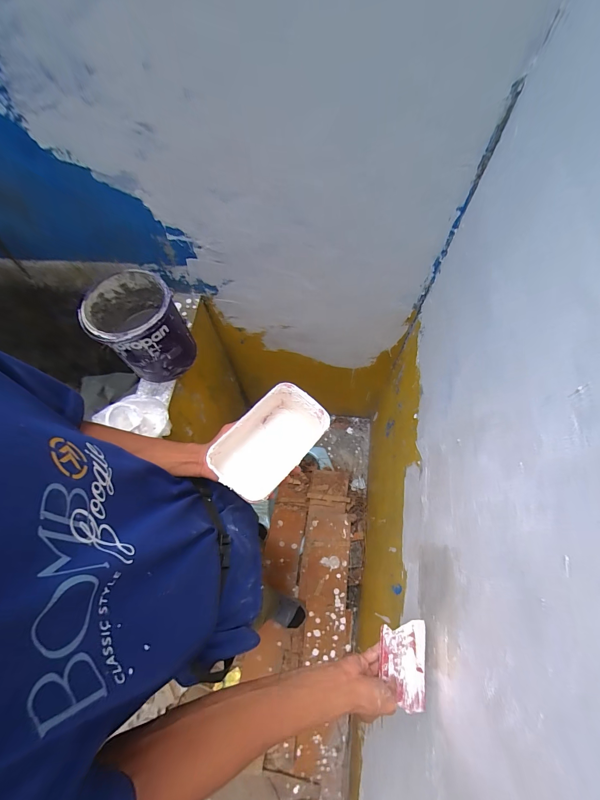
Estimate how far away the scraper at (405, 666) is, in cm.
48.6
